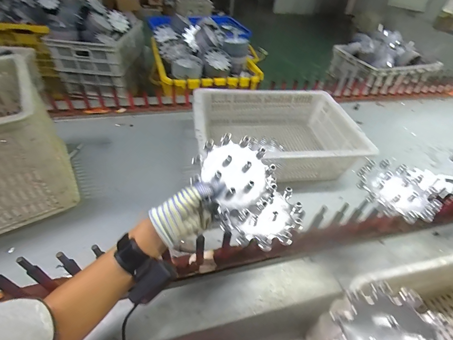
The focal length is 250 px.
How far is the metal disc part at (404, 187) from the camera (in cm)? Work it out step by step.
Edge pixels: (356, 173), (443, 203)
Real span ≈ 19.3 cm
Span in pixels = √((443 - 356)² + (203 - 173)²) = 92 px
Distance from the camera = focal length × real span / span in pixels = 250 × 19.3 / 92 = 52.4 cm
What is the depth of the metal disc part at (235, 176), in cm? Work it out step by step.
Edge pixels: (209, 140), (249, 207)
Real span ≈ 13.7 cm
Span in pixels = √((249 - 209)² + (207 - 140)²) = 78 px
Distance from the camera = focal length × real span / span in pixels = 250 × 13.7 / 78 = 43.9 cm
